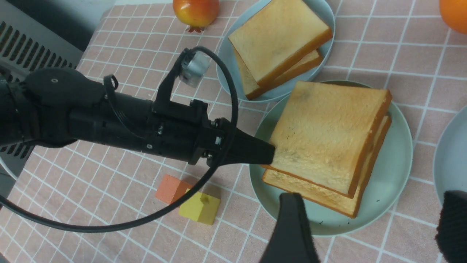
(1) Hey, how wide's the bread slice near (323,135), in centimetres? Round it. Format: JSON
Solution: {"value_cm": 11}
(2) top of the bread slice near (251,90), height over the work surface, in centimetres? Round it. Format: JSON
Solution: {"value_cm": 3}
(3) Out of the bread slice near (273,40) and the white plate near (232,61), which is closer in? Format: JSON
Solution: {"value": "bread slice"}
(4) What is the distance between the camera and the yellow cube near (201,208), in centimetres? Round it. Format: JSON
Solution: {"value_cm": 42}
